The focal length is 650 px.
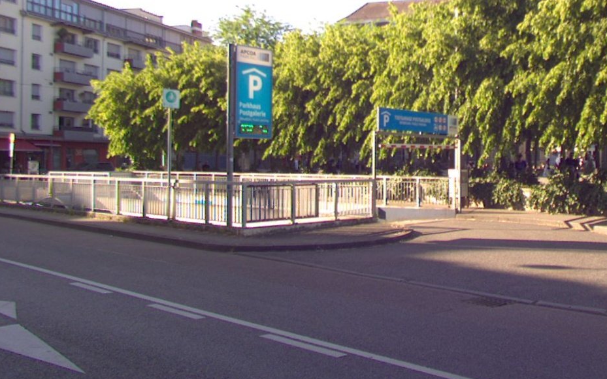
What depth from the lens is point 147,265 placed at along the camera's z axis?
10.9 meters

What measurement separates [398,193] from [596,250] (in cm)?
1343

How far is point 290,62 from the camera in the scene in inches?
1152

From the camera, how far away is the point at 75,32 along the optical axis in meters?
70.0

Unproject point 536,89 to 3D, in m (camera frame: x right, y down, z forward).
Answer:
(6.27, -2.59, 16.75)

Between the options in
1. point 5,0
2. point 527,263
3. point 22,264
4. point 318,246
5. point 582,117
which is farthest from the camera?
point 5,0

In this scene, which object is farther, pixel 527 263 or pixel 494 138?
pixel 494 138

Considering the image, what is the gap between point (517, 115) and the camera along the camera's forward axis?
57.2 feet

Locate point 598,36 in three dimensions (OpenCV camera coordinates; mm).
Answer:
(7330, -3688, 15195)

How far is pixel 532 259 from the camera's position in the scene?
10431 mm

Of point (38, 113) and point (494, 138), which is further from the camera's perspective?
point (38, 113)

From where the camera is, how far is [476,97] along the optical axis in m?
17.7

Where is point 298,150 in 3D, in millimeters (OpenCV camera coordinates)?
(-129, -1745, 30126)

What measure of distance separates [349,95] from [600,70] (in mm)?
12630

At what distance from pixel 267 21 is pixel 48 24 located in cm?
2503

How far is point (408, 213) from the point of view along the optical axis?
801 inches

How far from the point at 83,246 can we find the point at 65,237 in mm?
2171

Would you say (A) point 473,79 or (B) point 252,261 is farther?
(A) point 473,79

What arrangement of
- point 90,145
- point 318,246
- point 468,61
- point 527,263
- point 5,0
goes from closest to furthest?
point 527,263 < point 318,246 < point 468,61 < point 5,0 < point 90,145

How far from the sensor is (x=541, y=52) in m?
17.1

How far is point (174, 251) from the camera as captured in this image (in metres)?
12.9

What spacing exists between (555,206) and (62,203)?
14.1m

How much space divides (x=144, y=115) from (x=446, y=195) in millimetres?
20276
